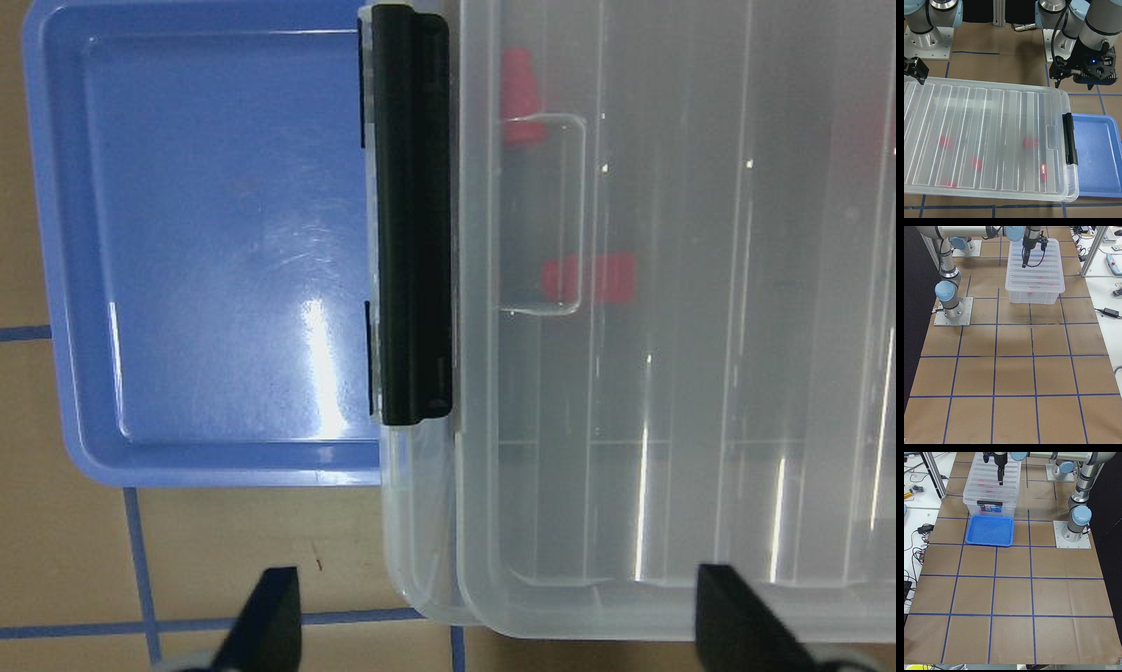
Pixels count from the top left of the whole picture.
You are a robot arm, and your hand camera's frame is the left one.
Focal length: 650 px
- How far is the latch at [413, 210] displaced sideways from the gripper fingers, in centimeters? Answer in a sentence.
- Measured sideways from the fingers, the position of the latch at [413, 210] is 2.9 cm to the left.
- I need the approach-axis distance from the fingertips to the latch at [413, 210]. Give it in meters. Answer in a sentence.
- The along-axis distance from the fingertips to the latch at [413, 210] works out to 0.131 m.
